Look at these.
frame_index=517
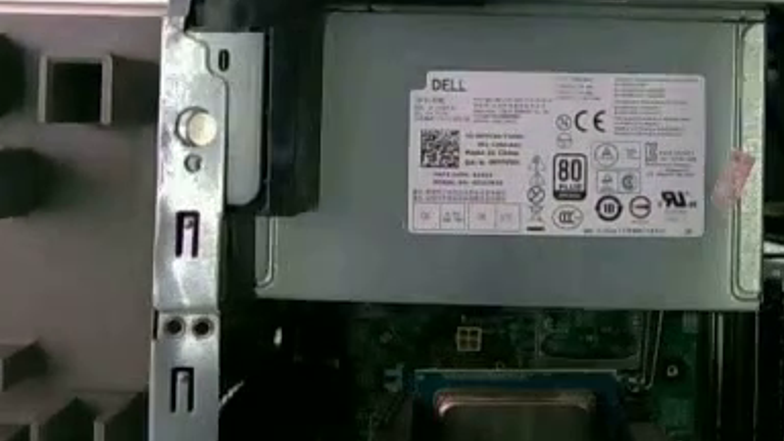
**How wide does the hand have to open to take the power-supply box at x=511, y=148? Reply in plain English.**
The width across the power-supply box at x=511, y=148 works out to 0.077 metres.

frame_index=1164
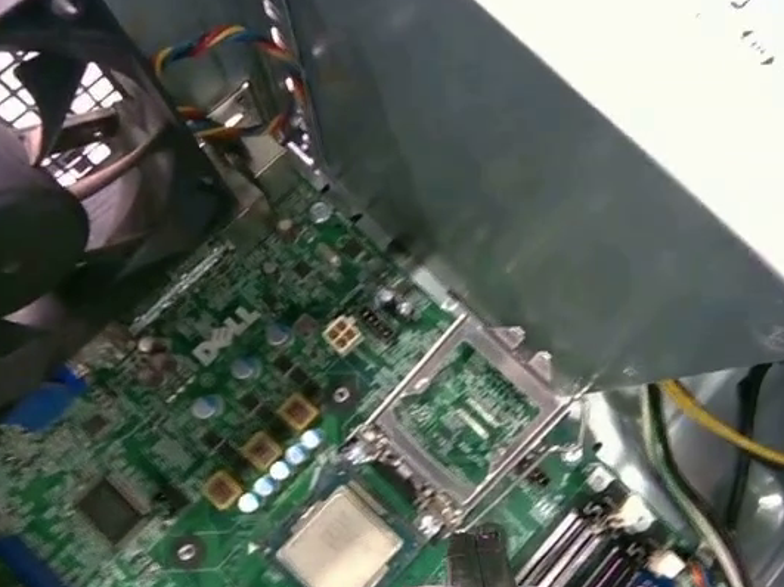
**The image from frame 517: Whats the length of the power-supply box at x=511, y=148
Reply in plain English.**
The estimated length of the power-supply box at x=511, y=148 is 0.114 metres.

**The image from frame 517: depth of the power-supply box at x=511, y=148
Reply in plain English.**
The power-supply box at x=511, y=148 lies at roughly 0.212 metres from the camera.

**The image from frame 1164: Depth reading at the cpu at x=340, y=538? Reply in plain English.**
Relative to the camera, the cpu at x=340, y=538 sits at a depth of 0.201 metres.

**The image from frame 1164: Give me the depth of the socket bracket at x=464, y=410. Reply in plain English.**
From where the picture was taken, the socket bracket at x=464, y=410 is about 0.219 metres away.

